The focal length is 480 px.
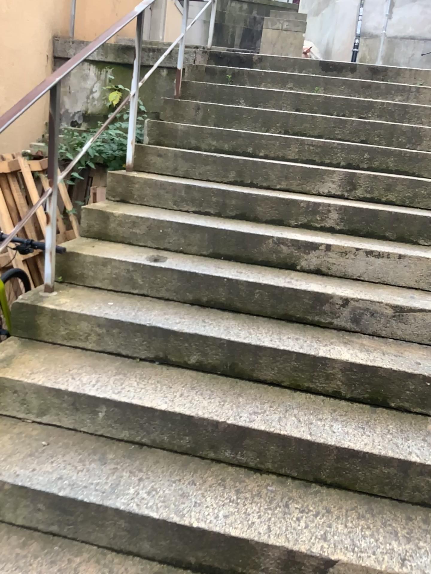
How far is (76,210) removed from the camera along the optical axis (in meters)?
2.65

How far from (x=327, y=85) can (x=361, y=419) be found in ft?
9.89

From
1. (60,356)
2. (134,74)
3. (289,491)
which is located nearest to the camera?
(289,491)

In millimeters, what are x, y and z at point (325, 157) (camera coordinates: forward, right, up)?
(3152, 724, 810)

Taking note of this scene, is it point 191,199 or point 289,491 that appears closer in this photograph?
point 289,491

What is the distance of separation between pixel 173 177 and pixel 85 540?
2.12 metres

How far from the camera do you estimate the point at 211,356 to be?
196 cm

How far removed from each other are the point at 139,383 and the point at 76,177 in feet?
8.33

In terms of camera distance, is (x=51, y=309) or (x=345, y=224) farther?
(x=345, y=224)

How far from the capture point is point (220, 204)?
277 cm

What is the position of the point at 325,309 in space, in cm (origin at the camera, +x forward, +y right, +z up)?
(215, 49, -13)

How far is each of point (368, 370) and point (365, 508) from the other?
511mm

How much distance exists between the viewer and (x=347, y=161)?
123 inches

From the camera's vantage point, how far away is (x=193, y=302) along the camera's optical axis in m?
2.25

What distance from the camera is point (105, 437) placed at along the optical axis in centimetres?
175

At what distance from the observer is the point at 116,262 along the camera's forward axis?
7.46ft

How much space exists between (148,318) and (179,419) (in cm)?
48

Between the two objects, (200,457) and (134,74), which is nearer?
(200,457)

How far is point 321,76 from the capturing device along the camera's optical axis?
4012 millimetres

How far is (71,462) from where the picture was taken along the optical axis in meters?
1.62

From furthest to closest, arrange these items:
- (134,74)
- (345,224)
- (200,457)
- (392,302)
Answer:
1. (134,74)
2. (345,224)
3. (392,302)
4. (200,457)

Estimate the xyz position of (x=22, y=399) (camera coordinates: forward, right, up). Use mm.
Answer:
(1803, -719, -443)

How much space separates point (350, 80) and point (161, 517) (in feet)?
12.0
